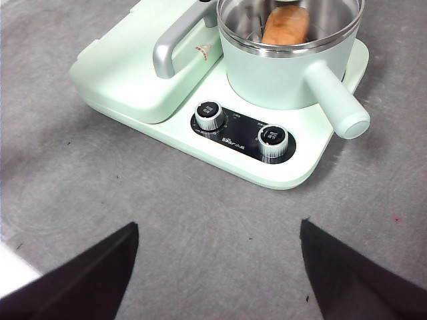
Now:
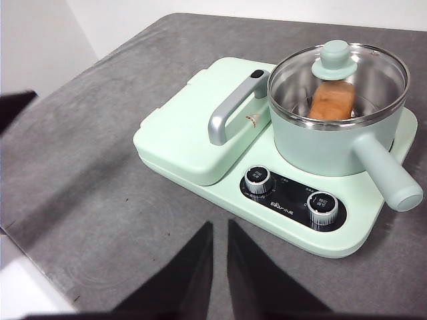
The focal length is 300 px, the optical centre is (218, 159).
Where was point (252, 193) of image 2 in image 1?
[203, 129]
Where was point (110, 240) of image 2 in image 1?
[52, 186]
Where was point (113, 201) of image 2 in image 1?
[53, 145]
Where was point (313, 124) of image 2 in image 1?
[266, 50]
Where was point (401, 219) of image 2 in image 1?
[348, 151]
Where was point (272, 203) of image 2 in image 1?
[224, 139]
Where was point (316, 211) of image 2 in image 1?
[267, 143]
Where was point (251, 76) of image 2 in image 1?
[200, 1]
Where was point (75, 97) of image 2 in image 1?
[2, 32]
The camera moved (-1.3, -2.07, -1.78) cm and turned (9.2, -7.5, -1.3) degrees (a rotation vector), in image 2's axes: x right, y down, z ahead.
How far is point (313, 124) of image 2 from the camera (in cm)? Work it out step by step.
Match in image 1: (266, 50)
Lens distortion: small
With the camera's turn undone = (266, 50) rotated by (-9.2, 7.5, 1.3) degrees = (306, 101)
Parallax in y = 101 - 124 = -23 px
Pixels from centre = 101 - 159 = -58 px
Depth = (focal length * move down - pixels from centre * move ahead) / parallax = (300 * (-2.07) - (-58) * (-1.78)) / (-23) = (-621 - 103.24) / (-23) = -724.24 / (-23) = 31.5 cm
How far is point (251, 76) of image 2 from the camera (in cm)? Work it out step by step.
Match in image 1: (200, 1)
Lens distortion: small
With the camera's turn undone = (200, 1) rotated by (-9.2, 7.5, 1.3) degrees = (242, 58)
Parallax in y = 58 - 76 = -18 px
Pixels from centre = 58 - 159 = -101 px
Depth = (focal length * move down - pixels from centre * move ahead) / parallax = (300 * (-2.07) - (-101) * (-1.78)) / (-18) = (-621 - 179.78) / (-18) = -800.78 / (-18) = 44.5 cm
